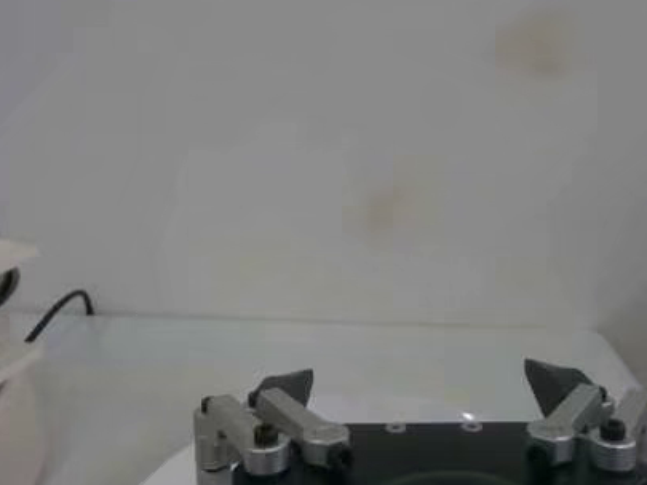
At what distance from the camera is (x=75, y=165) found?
624 mm

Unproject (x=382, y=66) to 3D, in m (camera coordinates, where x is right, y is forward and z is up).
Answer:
(0.062, 0.540, 0.181)

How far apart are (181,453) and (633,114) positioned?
1.739 ft

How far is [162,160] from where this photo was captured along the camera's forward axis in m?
0.607

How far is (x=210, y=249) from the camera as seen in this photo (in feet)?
2.068

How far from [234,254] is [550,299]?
373 millimetres

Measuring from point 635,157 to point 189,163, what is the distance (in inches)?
19.10

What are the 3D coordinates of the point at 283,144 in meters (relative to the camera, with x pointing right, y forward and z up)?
(-0.041, 0.580, 0.105)

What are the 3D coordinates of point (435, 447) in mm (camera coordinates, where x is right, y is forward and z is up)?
(33, 148, -60)

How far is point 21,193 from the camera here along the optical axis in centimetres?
64.6

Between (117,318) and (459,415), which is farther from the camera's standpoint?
(117,318)

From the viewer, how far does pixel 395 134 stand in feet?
1.834

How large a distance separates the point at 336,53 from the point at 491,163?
199mm

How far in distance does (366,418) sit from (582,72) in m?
0.402

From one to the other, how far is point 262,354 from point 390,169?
0.788ft

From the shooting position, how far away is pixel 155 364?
1.846 ft

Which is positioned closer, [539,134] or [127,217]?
[539,134]

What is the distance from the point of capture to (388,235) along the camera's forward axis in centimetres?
59.4

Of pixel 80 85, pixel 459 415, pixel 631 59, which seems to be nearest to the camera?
pixel 459 415

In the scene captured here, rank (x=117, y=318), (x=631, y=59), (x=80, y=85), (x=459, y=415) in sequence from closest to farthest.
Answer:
(x=459, y=415), (x=631, y=59), (x=80, y=85), (x=117, y=318)

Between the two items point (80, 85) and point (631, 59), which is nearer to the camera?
point (631, 59)

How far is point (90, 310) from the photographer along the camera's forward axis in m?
0.676

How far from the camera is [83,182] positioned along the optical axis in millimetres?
629
